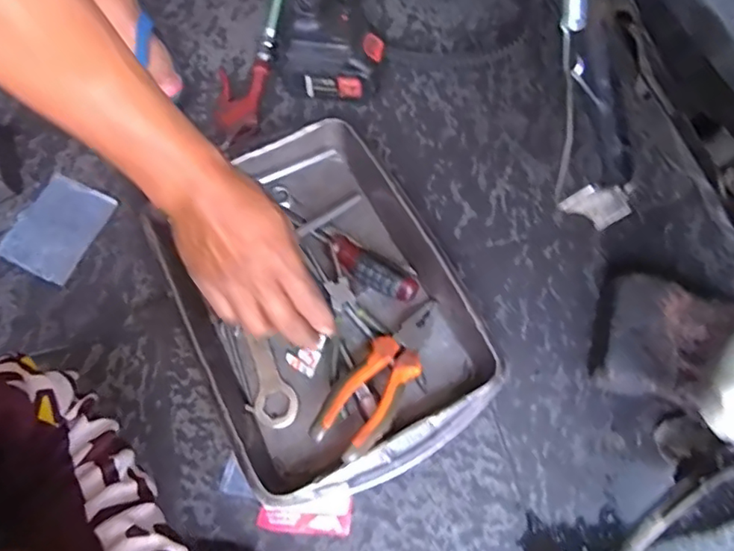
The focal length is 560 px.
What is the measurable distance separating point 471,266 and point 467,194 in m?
0.09

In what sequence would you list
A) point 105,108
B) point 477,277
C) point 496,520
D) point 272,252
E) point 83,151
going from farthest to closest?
point 83,151 → point 477,277 → point 496,520 → point 272,252 → point 105,108

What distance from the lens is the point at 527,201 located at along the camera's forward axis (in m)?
0.61

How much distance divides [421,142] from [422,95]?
0.225ft

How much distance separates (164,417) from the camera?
21.23 inches

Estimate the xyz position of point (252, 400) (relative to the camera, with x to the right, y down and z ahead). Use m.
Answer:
(-0.109, 0.119, 0.535)

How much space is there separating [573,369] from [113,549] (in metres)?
0.42

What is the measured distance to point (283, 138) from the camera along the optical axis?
60.9 cm

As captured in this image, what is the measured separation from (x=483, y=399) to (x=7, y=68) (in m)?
0.41

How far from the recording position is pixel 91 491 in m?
0.29

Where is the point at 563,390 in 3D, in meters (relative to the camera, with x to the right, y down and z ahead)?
(0.185, 0.108, 0.529)

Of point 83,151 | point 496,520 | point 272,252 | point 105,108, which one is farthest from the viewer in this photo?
point 83,151

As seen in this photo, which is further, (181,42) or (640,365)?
(181,42)

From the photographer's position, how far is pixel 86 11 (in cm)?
32.1

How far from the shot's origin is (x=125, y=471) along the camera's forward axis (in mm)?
309

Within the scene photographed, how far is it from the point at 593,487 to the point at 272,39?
0.61 meters

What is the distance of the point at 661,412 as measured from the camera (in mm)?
515

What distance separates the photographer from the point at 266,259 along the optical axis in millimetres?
416

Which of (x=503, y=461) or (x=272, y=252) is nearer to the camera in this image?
(x=272, y=252)

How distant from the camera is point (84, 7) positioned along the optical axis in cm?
32.0

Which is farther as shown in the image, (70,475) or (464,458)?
(464,458)

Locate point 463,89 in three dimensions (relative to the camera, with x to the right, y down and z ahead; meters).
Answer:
(0.116, -0.224, 0.678)

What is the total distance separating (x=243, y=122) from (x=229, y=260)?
0.29 meters
